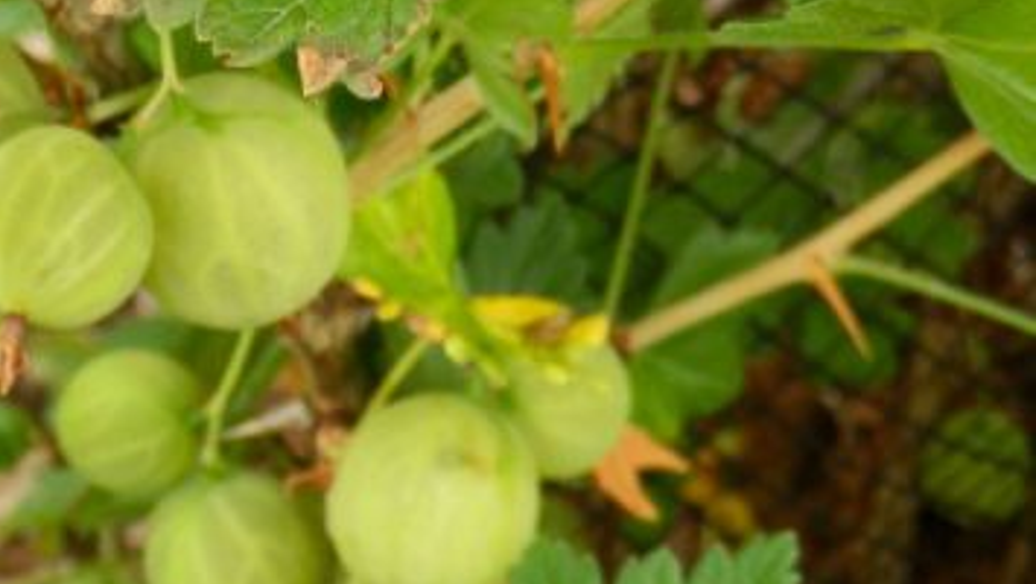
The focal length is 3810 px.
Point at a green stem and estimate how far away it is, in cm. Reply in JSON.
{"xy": [640, 185], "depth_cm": 34.8}
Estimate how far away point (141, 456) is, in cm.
33.8
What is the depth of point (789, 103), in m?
0.393
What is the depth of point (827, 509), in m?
0.401
